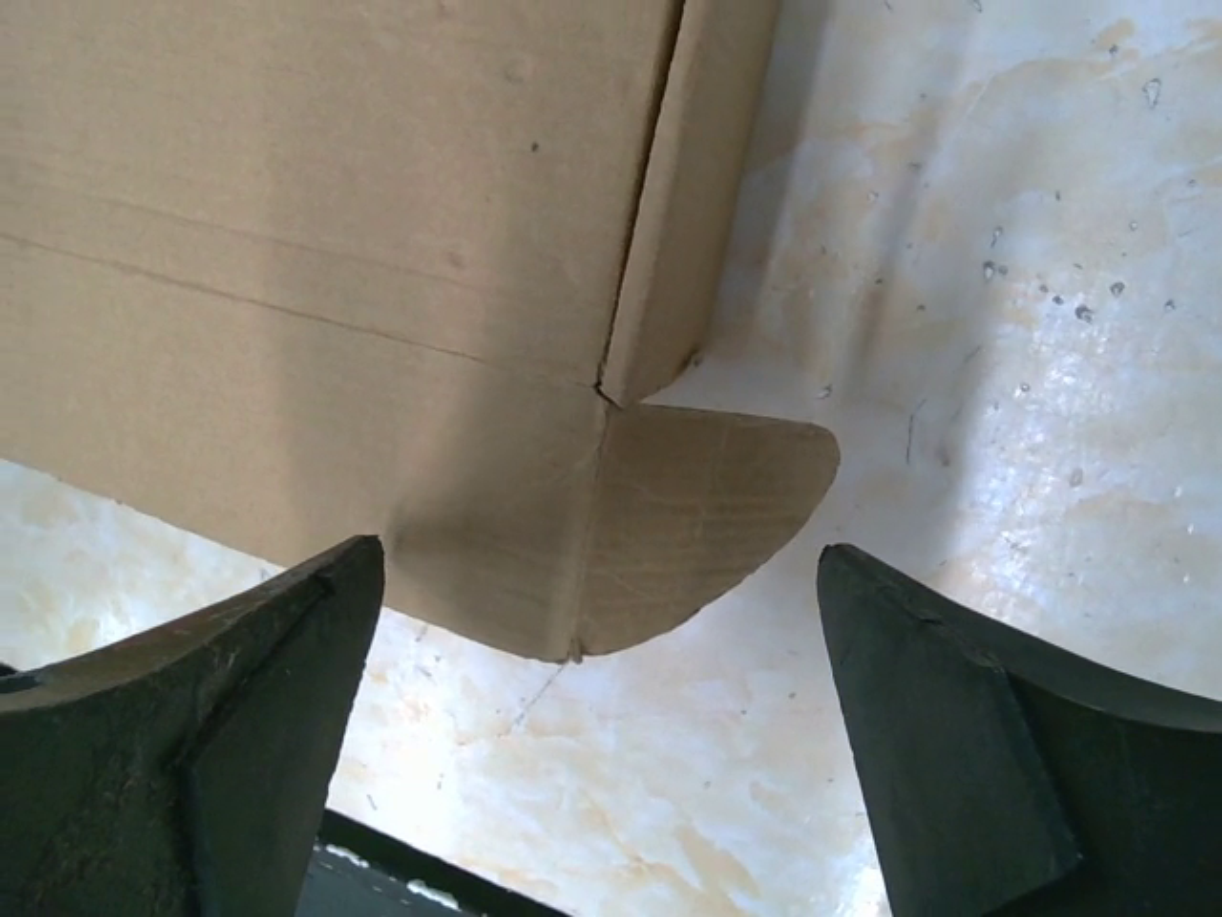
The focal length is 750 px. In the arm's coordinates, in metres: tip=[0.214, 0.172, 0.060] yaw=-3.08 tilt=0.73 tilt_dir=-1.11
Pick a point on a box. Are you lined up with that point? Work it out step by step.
Box: at (363, 266)
Where the gripper would land if it went straight down: (592, 566)
Gap right in the picture ≈ -0.040 m
Gap up in the picture ≈ 0.057 m
Picture right, in the arm's axes = (cos(yaw), sin(yaw)) = (cos(-3.08), sin(-3.08)) = (-0.998, -0.062)
Picture up, in the arm's axes = (-sin(yaw), cos(yaw)) = (0.062, -0.998)
Move = gap right · picture right + gap up · picture up = -0.040 · (-0.998, -0.062) + 0.057 · (0.062, -0.998) = (0.043, -0.054) m
New position = tip + move = (0.214, 0.172) + (0.043, -0.054) = (0.257, 0.118) m
Distance to move = √(0.043² + (-0.054)²) = 0.069 m
Lined up (within 0.02 m)? 0.069 ≥ 0.02, so no
